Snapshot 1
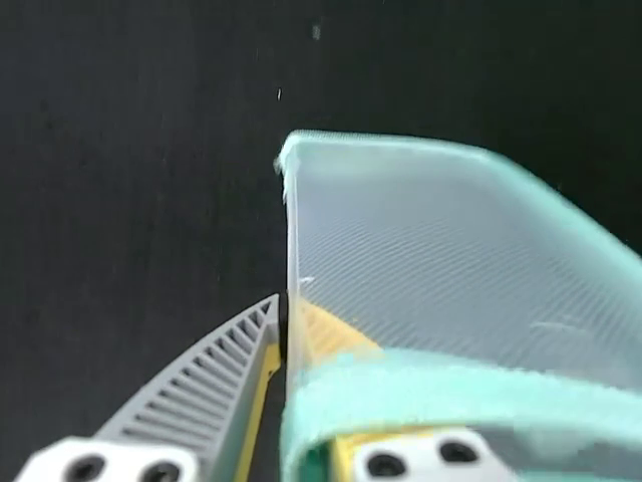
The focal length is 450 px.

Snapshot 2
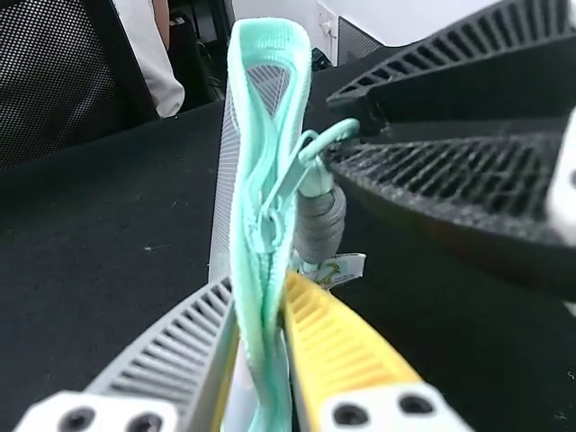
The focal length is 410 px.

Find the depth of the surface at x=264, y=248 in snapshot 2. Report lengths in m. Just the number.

0.116

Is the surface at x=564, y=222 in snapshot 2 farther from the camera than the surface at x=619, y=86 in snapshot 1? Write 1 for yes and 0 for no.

0

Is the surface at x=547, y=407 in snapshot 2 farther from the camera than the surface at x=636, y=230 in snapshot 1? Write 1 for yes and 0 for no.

0

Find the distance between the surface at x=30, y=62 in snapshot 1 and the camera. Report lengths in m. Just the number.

0.321

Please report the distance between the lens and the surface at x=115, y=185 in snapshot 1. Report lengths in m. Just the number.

0.300

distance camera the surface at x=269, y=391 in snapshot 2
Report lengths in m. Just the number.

0.117

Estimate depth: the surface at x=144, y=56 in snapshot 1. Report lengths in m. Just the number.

0.315

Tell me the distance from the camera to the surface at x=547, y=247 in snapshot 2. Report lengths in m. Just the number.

0.068

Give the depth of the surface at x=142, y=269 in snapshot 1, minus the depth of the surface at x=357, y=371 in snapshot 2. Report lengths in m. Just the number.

0.201

